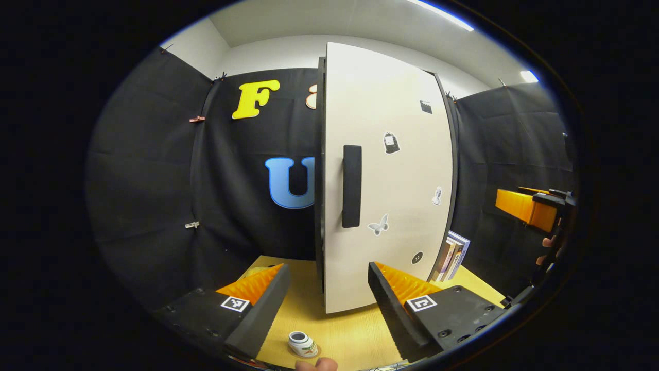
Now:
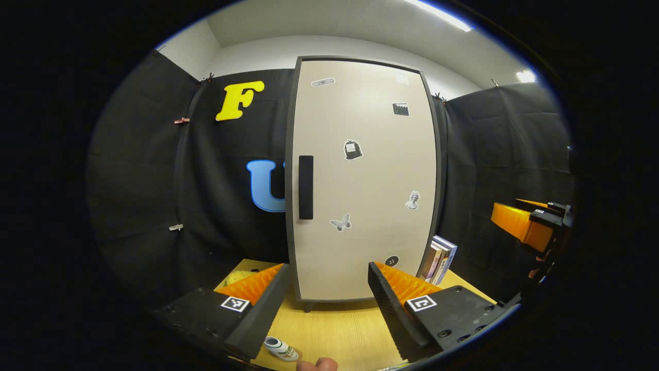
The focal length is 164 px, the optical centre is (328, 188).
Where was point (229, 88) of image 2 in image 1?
[244, 87]
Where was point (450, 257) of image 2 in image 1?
[463, 252]
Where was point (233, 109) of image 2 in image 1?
[249, 107]
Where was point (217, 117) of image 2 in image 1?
[233, 116]
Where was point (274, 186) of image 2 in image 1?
[292, 183]
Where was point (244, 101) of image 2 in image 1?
[261, 100]
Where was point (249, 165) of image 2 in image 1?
[267, 162]
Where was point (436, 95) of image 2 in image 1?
[447, 93]
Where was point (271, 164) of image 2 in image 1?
[290, 161]
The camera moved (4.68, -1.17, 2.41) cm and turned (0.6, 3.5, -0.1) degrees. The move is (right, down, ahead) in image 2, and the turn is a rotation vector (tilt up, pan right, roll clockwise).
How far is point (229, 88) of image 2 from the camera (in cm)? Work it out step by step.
Same point in image 1: (244, 87)
Lens distortion: too large to triangulate
Depth by eye: about 73.1 cm
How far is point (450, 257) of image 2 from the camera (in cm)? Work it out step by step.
Same point in image 1: (463, 252)
Lens distortion: too large to triangulate
Depth by eye: about 51.0 cm
